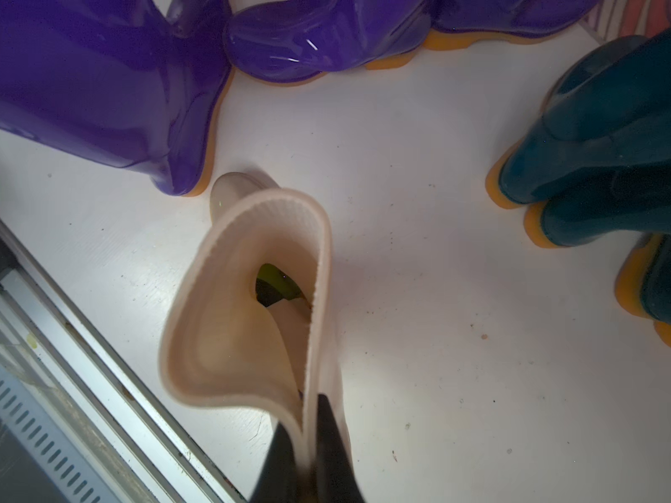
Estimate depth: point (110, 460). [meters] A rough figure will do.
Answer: approximately 0.29 m
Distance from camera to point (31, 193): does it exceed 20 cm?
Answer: yes
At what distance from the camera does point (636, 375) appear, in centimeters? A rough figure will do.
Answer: approximately 39 cm
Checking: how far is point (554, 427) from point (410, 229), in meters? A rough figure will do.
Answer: approximately 0.28 m
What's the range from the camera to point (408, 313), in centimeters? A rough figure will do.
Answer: approximately 36 cm
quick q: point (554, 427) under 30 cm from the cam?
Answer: no
